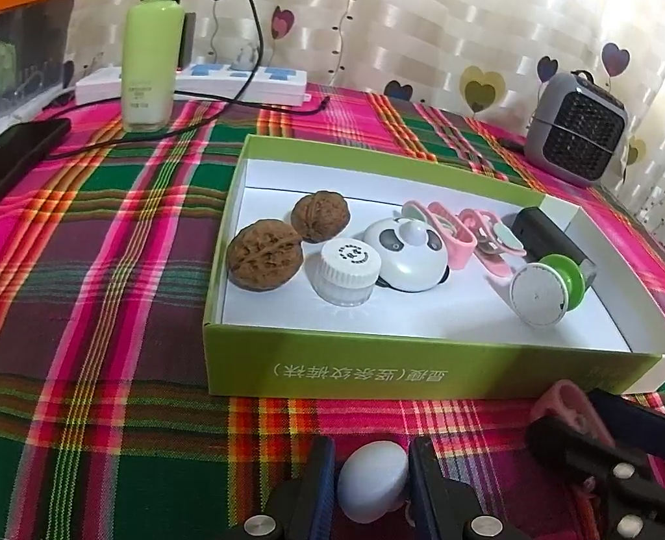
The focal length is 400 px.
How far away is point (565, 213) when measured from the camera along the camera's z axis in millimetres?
261

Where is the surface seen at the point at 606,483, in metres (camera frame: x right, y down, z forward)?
(0.083, 0.061, 0.088)

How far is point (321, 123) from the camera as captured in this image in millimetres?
353

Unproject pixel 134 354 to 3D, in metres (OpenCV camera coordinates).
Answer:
(-0.075, 0.028, 0.136)

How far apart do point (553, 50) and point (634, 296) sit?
0.487m

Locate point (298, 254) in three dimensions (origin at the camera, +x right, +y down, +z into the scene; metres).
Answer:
(-0.014, -0.007, 0.165)

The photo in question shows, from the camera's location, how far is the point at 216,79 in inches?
14.21

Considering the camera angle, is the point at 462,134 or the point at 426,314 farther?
the point at 462,134

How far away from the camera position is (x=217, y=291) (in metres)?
0.133

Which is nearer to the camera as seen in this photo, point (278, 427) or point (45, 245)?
point (278, 427)

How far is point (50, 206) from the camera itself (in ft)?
0.651

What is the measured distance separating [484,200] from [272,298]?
0.163 metres

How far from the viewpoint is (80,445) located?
0.104m

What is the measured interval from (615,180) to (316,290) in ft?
2.183

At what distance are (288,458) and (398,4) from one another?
1.778 feet

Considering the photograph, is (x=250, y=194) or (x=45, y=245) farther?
(x=250, y=194)

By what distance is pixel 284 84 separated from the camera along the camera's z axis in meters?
0.374

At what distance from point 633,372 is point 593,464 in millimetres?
77

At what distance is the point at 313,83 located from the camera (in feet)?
1.692

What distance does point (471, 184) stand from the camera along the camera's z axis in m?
0.245

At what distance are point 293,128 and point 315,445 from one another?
11.18 inches

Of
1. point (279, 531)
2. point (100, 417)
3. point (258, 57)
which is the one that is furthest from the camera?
point (258, 57)

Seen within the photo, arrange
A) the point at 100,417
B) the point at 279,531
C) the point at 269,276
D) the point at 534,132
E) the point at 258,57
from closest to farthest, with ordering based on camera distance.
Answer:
the point at 279,531, the point at 100,417, the point at 269,276, the point at 534,132, the point at 258,57
